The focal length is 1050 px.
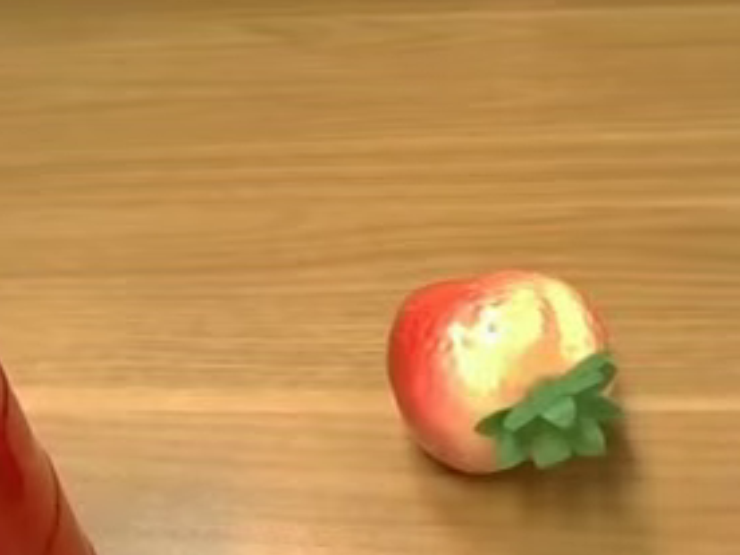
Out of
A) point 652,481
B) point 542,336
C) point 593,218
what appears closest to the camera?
point 542,336

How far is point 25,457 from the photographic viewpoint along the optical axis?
0.629 feet

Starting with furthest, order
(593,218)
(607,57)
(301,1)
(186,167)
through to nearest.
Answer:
(301,1), (607,57), (186,167), (593,218)

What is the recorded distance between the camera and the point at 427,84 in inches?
18.99

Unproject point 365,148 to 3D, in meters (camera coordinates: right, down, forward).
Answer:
(-0.002, -0.055, 0.440)

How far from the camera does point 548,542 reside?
27.9 centimetres

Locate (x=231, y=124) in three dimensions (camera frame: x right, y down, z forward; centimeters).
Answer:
(-6.0, -6.8, 45.9)

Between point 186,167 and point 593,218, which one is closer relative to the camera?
point 593,218

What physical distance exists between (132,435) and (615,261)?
175 millimetres

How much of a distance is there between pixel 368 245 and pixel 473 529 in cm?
13.1

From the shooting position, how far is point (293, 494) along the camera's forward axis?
296 millimetres

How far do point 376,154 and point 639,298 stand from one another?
0.436 ft

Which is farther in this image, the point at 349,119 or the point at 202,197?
the point at 349,119

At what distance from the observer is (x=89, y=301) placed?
1.201 ft

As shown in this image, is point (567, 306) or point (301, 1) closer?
point (567, 306)

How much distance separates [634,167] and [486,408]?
18.8cm

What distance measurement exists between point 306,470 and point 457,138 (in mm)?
189

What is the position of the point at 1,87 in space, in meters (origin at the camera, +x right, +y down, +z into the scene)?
(-0.176, -0.091, 0.498)

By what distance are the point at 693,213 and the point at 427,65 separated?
16.1 cm

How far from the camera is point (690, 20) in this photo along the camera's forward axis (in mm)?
529

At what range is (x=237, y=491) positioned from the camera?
0.297 meters

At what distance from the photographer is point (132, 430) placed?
0.318m

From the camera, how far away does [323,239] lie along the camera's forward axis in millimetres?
390
